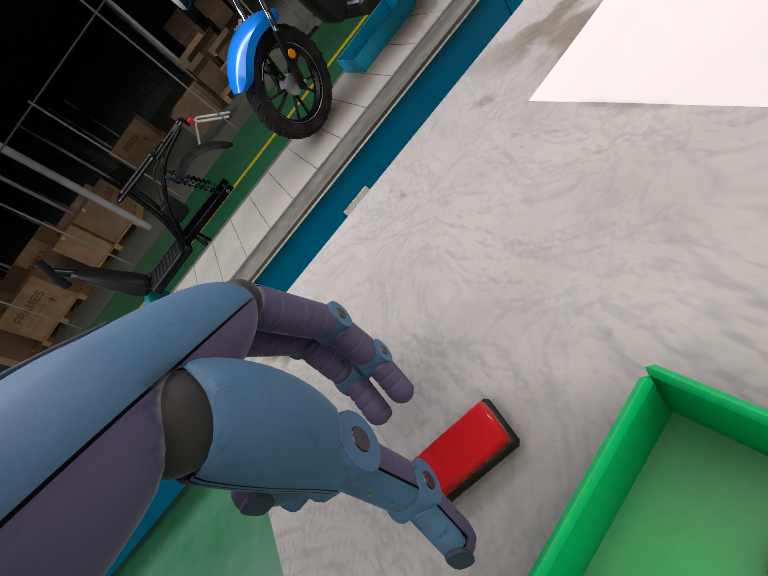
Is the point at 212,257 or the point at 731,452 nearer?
the point at 731,452

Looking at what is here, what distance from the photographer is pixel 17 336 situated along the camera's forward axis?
647.7 centimetres

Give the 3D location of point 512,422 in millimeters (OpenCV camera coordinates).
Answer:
(63, 66, 184)

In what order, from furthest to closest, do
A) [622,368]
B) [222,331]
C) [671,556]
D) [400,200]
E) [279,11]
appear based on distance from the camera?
1. [279,11]
2. [400,200]
3. [622,368]
4. [671,556]
5. [222,331]

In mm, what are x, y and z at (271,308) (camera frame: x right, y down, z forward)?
(-41, 8, 138)

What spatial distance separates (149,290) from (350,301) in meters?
2.550

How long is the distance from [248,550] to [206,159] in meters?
5.019

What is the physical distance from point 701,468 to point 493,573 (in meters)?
0.092

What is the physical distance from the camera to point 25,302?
18.993 ft

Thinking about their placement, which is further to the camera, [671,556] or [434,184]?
[434,184]

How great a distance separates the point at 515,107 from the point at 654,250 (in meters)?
0.166

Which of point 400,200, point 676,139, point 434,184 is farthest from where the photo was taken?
point 400,200

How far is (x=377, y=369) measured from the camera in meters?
0.190

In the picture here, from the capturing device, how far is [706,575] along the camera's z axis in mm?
121

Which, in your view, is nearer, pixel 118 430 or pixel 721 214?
pixel 118 430

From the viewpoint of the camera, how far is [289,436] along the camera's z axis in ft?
0.293

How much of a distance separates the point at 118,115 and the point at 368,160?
65.185 feet

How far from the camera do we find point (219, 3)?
13.851 meters

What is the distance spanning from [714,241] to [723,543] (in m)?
0.118

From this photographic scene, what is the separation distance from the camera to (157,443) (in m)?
0.069

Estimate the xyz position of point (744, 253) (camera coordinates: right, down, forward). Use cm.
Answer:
(15.0, -1.4, 15.7)

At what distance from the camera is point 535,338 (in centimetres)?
19.6

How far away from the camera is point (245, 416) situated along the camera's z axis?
8.2cm
